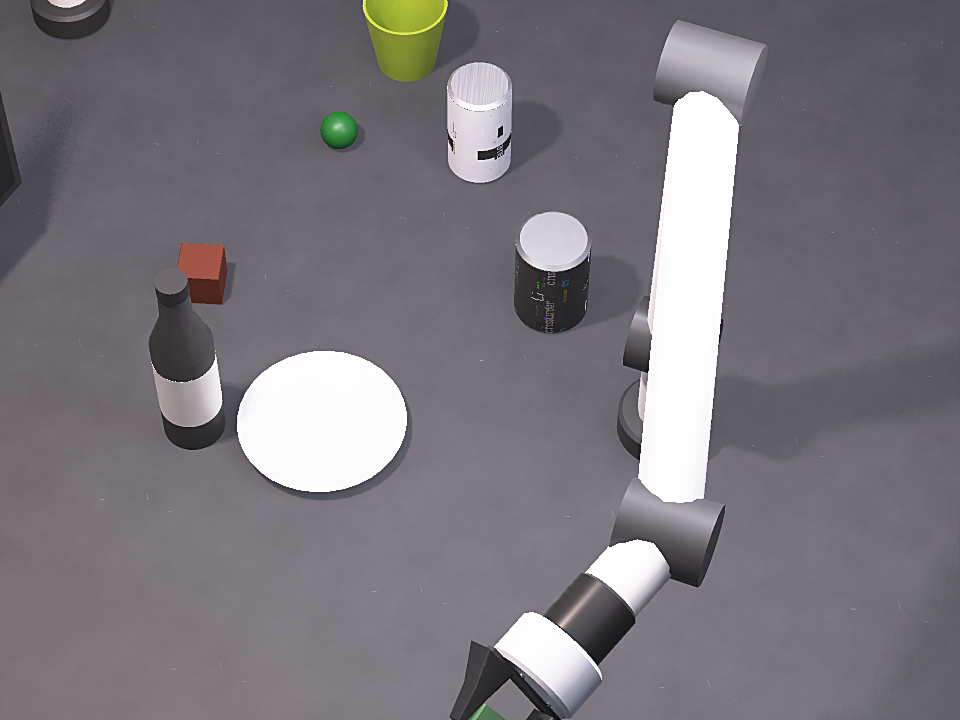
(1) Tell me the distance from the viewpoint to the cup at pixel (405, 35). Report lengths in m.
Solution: 2.53 m.
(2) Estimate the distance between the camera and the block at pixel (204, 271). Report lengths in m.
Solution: 2.41 m.
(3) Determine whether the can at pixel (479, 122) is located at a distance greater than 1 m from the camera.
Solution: Yep.
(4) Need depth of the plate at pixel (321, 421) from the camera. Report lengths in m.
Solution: 2.35 m.
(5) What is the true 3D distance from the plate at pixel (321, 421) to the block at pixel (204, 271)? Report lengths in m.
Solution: 0.20 m.
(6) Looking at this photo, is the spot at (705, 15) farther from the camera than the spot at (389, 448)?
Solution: Yep.
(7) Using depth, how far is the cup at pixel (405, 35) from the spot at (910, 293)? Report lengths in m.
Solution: 0.59 m.
